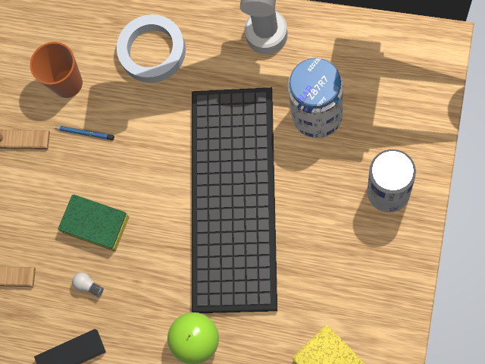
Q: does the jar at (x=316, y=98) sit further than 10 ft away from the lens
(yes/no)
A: no
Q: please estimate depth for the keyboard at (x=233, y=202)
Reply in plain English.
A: Roughly 4.8 ft from the viewpoint.
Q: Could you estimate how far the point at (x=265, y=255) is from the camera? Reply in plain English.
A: Roughly 4.8 ft from the viewpoint.
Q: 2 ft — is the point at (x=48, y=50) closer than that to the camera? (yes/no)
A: no
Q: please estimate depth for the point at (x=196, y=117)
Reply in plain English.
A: It's about 5.0 ft away.
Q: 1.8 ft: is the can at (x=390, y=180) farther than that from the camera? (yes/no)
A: yes
